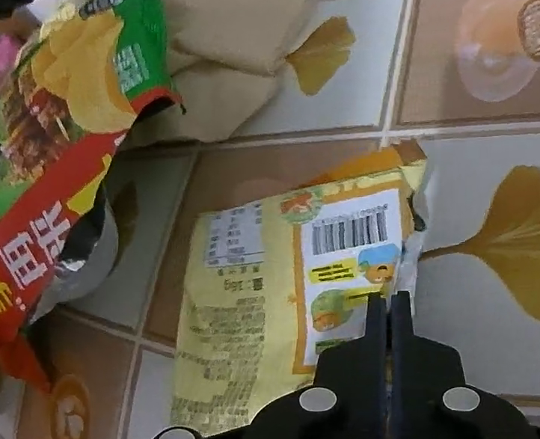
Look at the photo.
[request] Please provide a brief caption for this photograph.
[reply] Robot gripper above discarded wrappers on tiles
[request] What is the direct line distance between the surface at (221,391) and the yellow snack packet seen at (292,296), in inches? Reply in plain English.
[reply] Approximately 1.7 inches.
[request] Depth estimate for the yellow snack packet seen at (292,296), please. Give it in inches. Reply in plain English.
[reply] Maybe 6.1 inches.
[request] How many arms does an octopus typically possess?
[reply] Eight arms
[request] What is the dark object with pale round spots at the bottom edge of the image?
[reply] The robot's gripper
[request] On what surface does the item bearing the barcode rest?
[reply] A tiled surface
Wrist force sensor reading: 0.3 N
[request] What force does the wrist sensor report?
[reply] The wrist sensor reports a force of 0.3 N.
